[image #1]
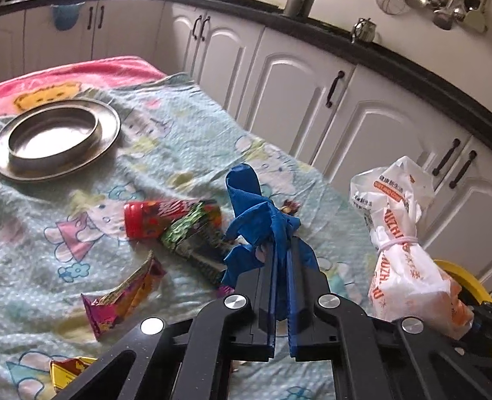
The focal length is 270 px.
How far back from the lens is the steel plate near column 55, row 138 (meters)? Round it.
About 0.29m

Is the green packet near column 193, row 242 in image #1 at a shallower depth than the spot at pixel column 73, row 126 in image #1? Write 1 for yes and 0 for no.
1

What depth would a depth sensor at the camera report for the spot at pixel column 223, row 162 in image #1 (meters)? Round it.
About 0.35m

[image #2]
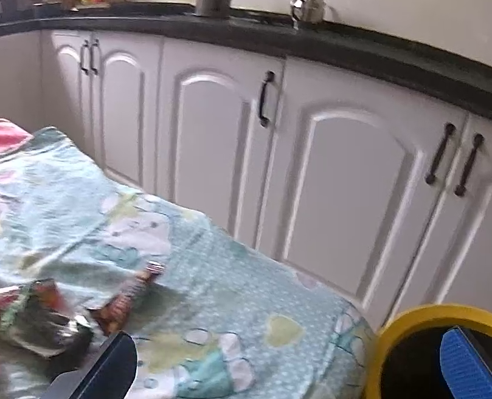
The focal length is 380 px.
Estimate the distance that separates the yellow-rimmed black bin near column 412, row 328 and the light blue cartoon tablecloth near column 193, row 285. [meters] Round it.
About 0.24m

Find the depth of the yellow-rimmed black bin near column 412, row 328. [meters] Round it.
About 0.37m

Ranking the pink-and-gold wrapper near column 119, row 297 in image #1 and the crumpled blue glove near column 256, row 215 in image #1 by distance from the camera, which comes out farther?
The pink-and-gold wrapper

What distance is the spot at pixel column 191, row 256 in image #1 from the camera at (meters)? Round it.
About 0.21m

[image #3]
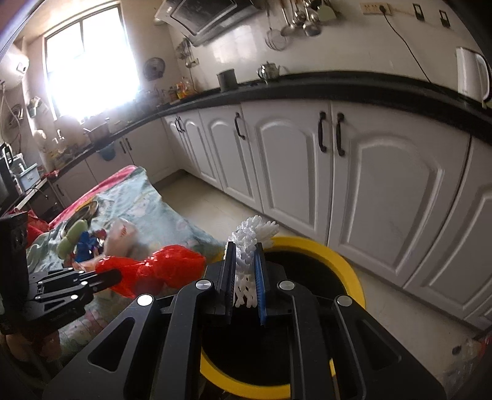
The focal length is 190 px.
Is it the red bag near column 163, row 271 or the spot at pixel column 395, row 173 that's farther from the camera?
The spot at pixel column 395, row 173

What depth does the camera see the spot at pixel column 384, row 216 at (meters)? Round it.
About 0.45m

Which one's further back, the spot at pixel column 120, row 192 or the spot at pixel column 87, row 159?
The spot at pixel column 87, row 159

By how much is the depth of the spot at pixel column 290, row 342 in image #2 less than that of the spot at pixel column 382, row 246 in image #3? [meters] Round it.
0.23m

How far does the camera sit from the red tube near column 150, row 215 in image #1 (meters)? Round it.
About 0.22m

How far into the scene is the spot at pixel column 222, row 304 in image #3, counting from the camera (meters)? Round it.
About 0.07m

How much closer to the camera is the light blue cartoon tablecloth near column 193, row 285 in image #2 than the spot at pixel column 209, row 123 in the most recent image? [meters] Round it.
0.65m

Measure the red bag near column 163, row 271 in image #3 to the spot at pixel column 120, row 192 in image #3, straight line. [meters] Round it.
About 0.52m

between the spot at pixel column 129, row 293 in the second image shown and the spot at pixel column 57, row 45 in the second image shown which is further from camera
The spot at pixel column 57, row 45 in the second image shown

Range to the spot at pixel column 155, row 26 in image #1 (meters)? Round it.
About 1.26m

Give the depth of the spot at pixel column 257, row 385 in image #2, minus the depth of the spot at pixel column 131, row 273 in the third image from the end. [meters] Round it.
0.04m

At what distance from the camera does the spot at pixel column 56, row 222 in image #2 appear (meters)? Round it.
About 0.37m

